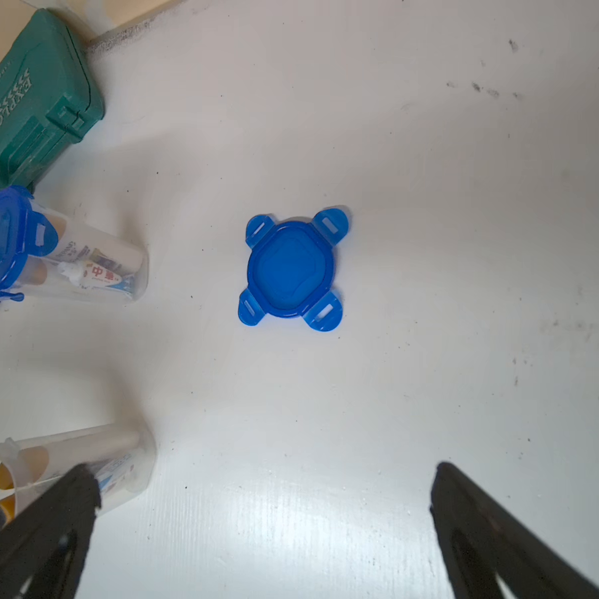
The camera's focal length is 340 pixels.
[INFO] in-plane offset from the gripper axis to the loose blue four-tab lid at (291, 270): right: 2.9 centimetres, down: 3.3 centimetres
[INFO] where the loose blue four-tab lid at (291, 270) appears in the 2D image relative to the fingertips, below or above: above
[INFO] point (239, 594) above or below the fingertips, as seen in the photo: below
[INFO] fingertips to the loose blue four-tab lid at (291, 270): 22.9 centimetres
